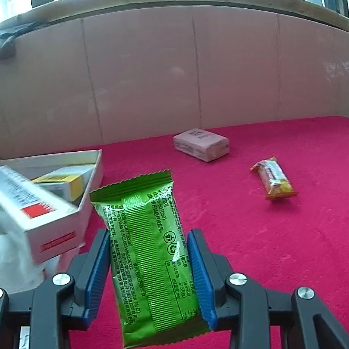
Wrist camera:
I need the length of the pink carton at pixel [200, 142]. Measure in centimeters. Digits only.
8.4
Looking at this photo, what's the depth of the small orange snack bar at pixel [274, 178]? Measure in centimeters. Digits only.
23.0
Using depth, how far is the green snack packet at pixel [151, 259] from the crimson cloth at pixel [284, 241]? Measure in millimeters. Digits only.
147
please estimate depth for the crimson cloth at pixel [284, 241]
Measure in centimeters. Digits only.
18.1
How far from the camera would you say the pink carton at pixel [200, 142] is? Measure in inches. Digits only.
12.6
